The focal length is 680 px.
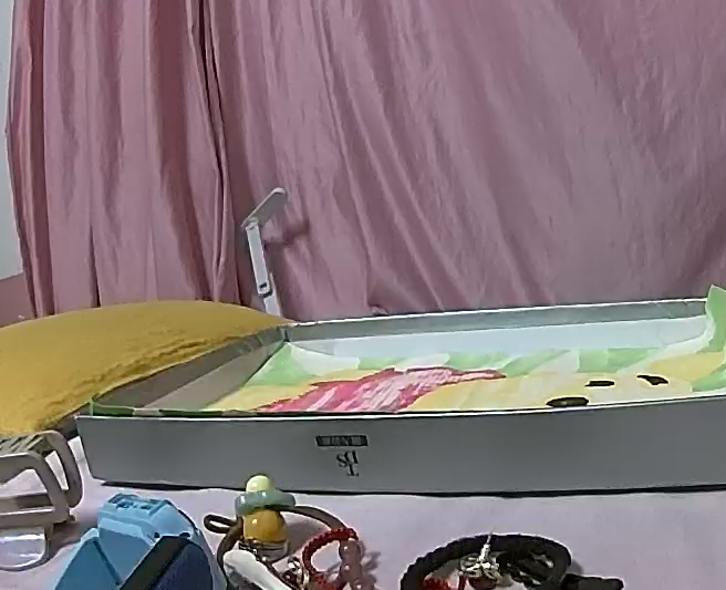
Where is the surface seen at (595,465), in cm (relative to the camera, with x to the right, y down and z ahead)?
(8.9, 6.6, 24.6)

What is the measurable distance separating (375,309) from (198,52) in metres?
0.796

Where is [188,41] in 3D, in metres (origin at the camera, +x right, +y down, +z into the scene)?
(-0.467, -0.648, 1.634)

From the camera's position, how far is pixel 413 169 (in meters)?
1.510

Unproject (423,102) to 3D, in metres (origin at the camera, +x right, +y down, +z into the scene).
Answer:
(0.124, -0.429, 1.472)

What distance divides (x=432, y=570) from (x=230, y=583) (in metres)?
0.071

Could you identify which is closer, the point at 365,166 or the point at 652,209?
the point at 652,209

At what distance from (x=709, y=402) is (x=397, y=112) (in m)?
1.357

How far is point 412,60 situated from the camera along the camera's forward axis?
57.67 inches

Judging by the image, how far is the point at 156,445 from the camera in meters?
0.323

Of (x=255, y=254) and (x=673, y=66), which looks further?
(x=255, y=254)

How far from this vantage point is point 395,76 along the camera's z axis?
58.71 inches

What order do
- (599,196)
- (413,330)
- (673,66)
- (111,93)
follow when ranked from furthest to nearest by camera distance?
(111,93), (599,196), (673,66), (413,330)

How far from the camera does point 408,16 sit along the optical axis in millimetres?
1443

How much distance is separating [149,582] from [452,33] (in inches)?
57.41

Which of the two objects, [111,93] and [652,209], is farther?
[111,93]

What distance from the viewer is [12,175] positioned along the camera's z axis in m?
2.013

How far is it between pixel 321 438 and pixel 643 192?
3.892 feet

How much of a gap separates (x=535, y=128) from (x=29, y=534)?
128.2 centimetres

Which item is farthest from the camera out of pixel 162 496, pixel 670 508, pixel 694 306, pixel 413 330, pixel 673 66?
pixel 673 66

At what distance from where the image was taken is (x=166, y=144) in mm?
1735

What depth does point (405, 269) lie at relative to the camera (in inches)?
61.56

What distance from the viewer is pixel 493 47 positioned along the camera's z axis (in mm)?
1362
